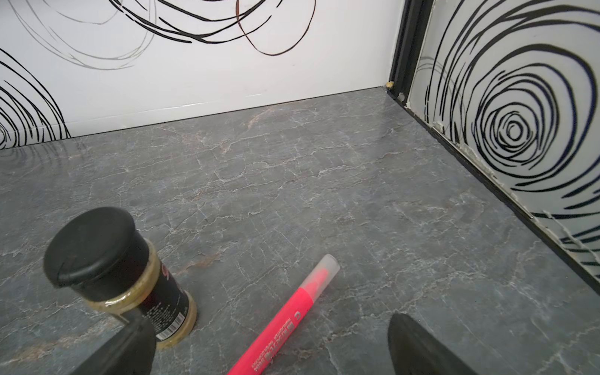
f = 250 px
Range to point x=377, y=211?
25.7 cm.
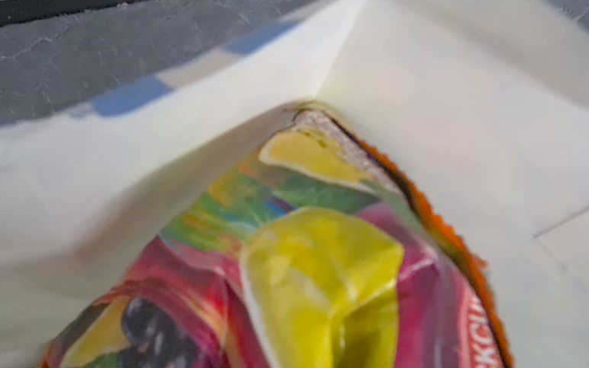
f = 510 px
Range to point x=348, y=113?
12.3 cm.
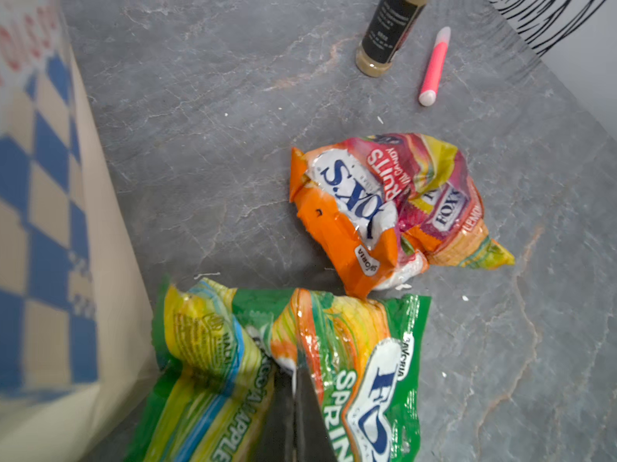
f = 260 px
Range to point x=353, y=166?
17.2 cm.
